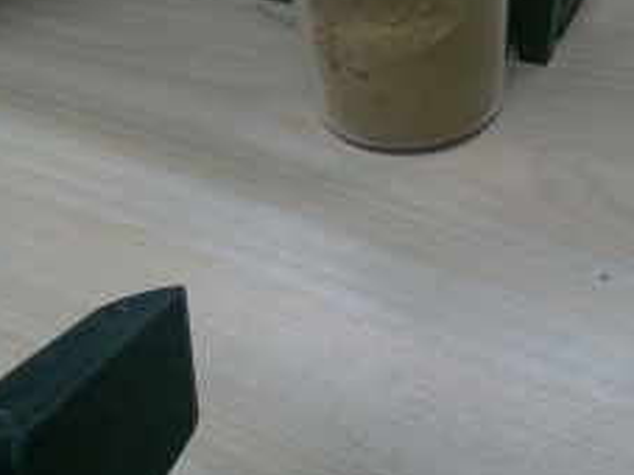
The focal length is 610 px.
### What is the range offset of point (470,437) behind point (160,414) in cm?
4.3 centimeters

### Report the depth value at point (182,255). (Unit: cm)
17.3 centimeters

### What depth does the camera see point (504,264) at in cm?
15.1 centimeters

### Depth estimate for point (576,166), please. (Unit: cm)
17.1 centimeters

